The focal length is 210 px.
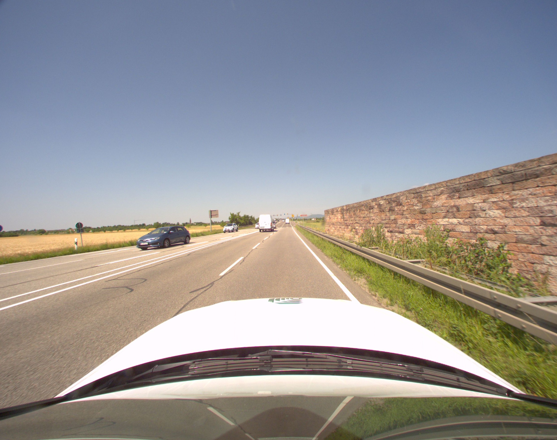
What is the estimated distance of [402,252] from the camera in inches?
191

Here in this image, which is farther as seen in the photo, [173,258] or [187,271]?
[173,258]

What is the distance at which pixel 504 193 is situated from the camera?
152 inches

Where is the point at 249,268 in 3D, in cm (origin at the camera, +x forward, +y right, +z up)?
(693, -109, -162)

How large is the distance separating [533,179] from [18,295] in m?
10.5

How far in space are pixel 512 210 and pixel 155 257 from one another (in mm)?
11849

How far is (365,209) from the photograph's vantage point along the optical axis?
32.1ft

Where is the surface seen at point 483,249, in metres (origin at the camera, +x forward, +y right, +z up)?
(4.15, 4.00, -0.60)

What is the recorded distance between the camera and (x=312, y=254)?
9.30m

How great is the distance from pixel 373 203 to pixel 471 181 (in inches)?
169

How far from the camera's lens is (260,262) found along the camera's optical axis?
7.86m

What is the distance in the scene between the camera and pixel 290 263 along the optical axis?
7.67m

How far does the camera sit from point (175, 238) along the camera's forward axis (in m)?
14.9

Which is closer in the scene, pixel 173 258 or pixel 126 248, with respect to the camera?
pixel 173 258

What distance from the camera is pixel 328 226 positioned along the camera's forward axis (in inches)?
658

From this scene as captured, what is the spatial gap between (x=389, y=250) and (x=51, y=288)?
8.56 meters

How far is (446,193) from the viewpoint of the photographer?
17.0 ft

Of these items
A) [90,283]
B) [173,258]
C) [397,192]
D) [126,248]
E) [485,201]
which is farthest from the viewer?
[126,248]

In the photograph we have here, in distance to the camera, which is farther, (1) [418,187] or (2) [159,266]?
(2) [159,266]

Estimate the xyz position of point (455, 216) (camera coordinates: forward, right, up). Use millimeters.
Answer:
(4927, 4096, 50)

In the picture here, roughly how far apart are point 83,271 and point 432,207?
11.1 m

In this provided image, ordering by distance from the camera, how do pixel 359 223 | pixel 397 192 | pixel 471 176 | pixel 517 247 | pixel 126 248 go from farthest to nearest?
1. pixel 126 248
2. pixel 359 223
3. pixel 397 192
4. pixel 471 176
5. pixel 517 247

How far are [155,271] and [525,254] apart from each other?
29.8ft
